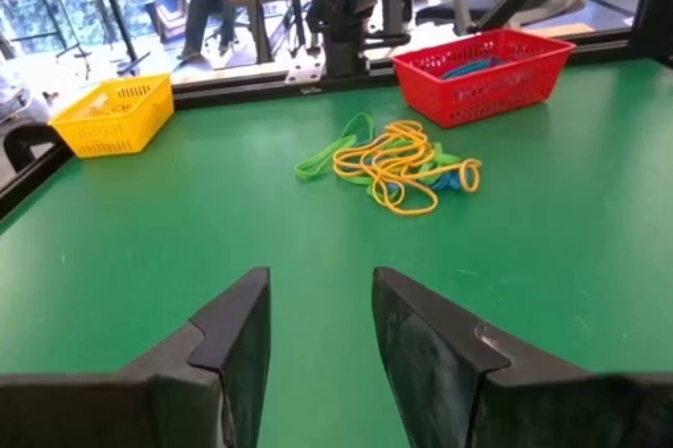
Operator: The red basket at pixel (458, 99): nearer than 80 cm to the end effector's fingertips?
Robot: Yes.
